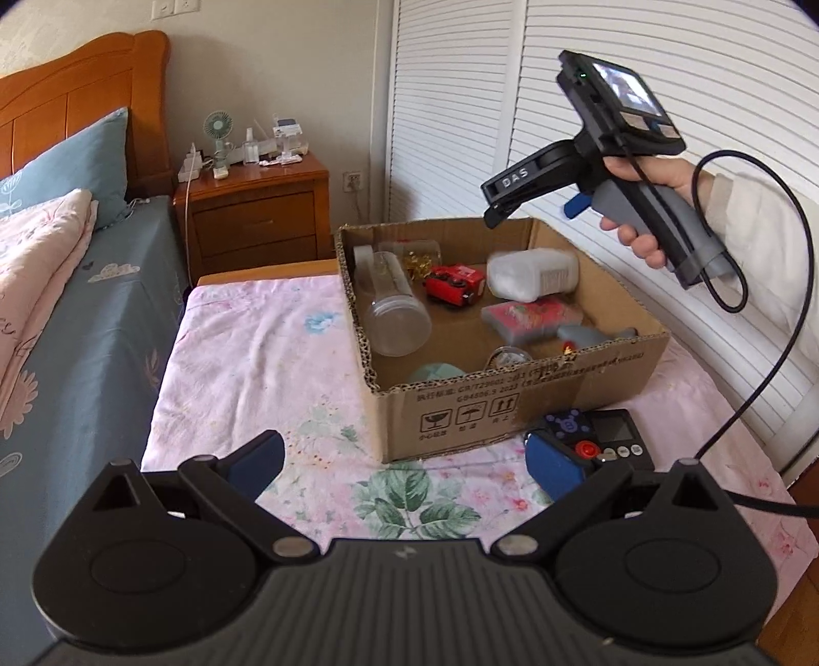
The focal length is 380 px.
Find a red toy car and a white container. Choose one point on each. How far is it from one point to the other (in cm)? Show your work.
Red toy car: pixel (459, 285), depth ≈ 37.3 cm
White container: pixel (524, 276), depth ≈ 34.8 cm
Offset in the image plane ≈ 6.1 cm
Depth offset = 37.3 - 34.8 = 2.5 cm
Distance = √(offset in the image plane² + depth offset²) = √(6.1² + 2.5²) = 6.6 cm
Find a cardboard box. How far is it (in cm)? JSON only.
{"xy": [419, 419], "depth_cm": 23.4}
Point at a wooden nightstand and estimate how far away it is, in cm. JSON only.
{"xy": [262, 216], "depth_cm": 105.0}
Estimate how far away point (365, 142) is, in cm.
141.5
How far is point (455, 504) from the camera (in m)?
0.240
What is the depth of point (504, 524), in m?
0.228
